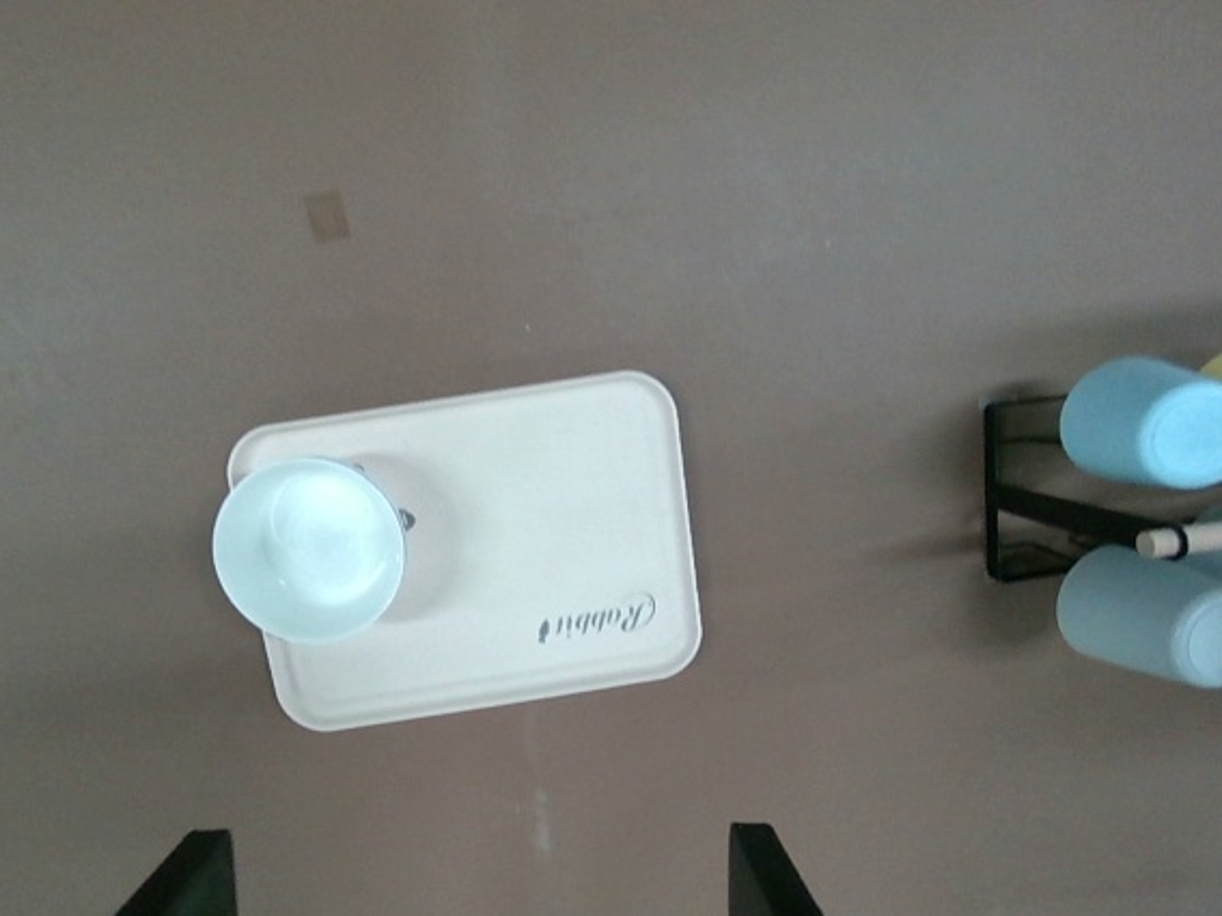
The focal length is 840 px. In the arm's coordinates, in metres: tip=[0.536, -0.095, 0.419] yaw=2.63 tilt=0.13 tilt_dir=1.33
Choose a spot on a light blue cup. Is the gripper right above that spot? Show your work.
Light blue cup: pixel (1143, 419)
Going straight down, the gripper lands at: (501, 485)
Gap right in the picture ~ 0.341 m
Gap up in the picture ~ 0.050 m
Picture right, in the arm's axes = (cos(yaw), sin(yaw)) = (cos(2.63), sin(2.63)) = (-0.872, 0.490)
Picture up, in the arm's axes = (-sin(yaw), cos(yaw)) = (-0.490, -0.872)
Move = gap right * picture right + gap up * picture up = 0.341 * (-0.872, 0.490) + 0.050 * (-0.490, -0.872) = (-0.322, 0.123) m
Goal = tip + move = (0.536, -0.095) + (-0.322, 0.123) = (0.214, 0.028) m
Distance to move = sqrt((-0.322)**2 + 0.123**2) = 0.345 m
Lined up (within 0.02 m)? 0.345 >= 0.02, so no
